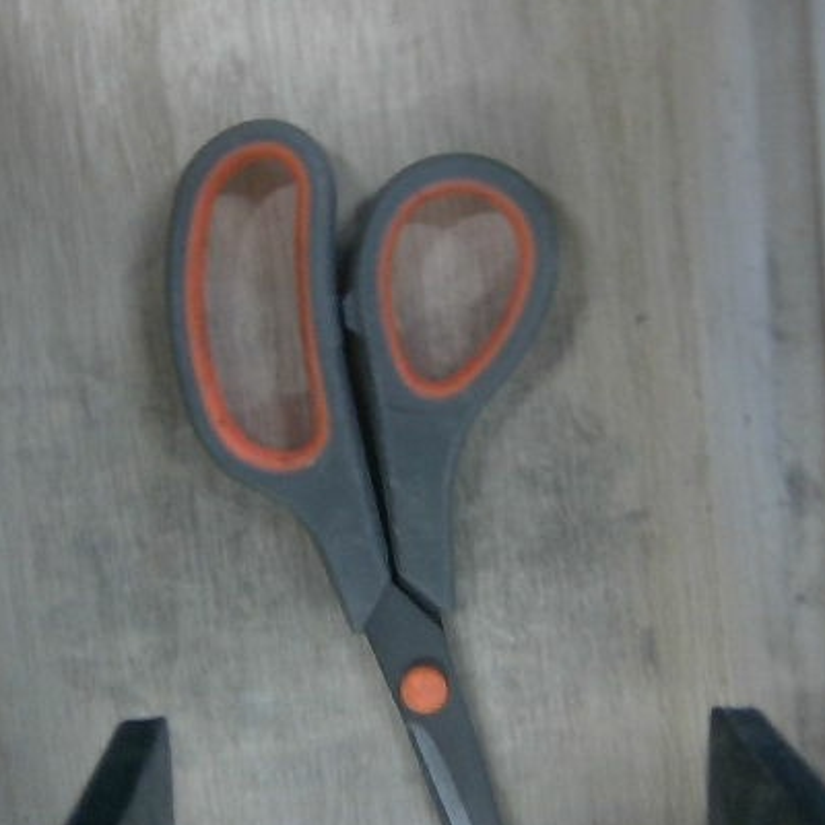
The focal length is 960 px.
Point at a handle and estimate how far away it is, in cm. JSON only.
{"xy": [314, 473], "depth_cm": 19.4}
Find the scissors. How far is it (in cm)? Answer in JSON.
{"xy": [366, 473], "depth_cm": 19.7}
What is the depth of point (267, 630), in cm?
20.7
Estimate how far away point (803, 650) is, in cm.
17.1
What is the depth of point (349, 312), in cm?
19.1
